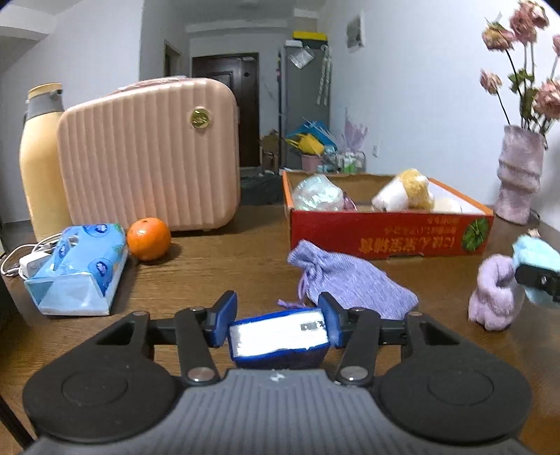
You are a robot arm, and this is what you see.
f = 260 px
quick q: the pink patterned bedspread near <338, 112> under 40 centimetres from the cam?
I can't tell, because I don't see any pink patterned bedspread.
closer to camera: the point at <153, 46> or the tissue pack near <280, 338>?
the tissue pack near <280, 338>
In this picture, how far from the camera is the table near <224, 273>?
30.9 centimetres
